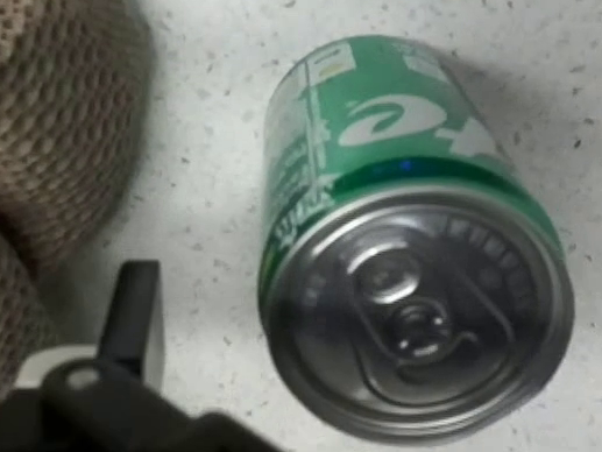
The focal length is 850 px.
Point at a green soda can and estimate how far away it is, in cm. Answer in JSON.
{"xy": [417, 301], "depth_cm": 14.6}
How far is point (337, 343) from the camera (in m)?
0.150
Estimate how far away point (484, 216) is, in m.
0.140
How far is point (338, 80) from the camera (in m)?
0.198
